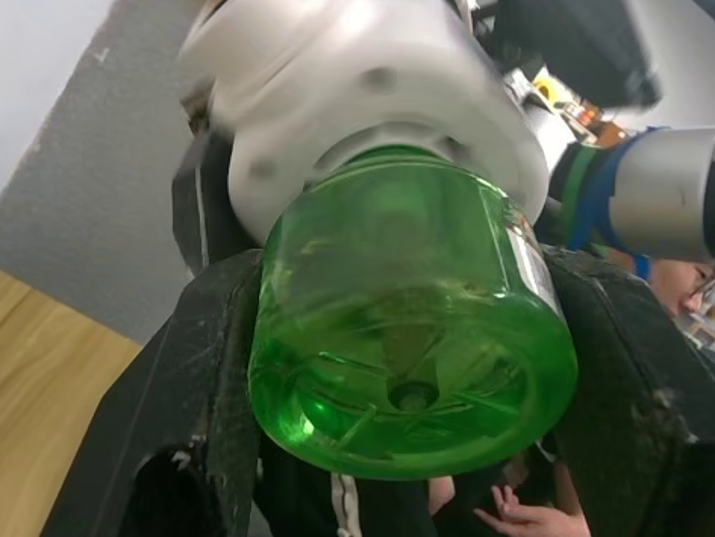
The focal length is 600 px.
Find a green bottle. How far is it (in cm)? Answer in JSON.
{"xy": [409, 323], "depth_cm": 7.2}
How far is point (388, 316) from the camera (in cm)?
7.2
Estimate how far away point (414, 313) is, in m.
0.071
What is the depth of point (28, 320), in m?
0.457
